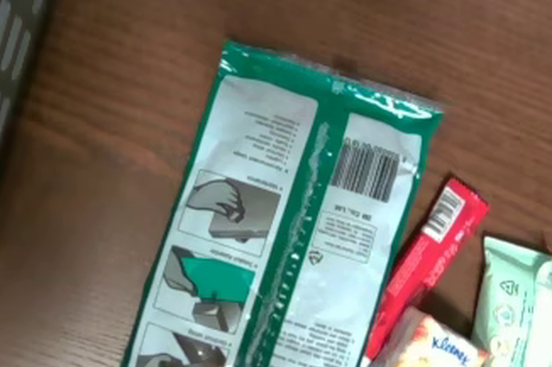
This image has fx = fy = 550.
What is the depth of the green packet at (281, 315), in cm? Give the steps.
Real span ~ 13.1 cm
Endpoints: (151, 273), (364, 342)
Span in the image = sqrt((364 - 151)**2 + (342 - 273)**2) = 224 px
Depth = focal length * real span / span in the image = 550 * 13.1 / 224 = 32.2 cm
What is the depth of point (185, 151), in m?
0.339
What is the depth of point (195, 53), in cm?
34.0
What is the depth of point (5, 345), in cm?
32.9
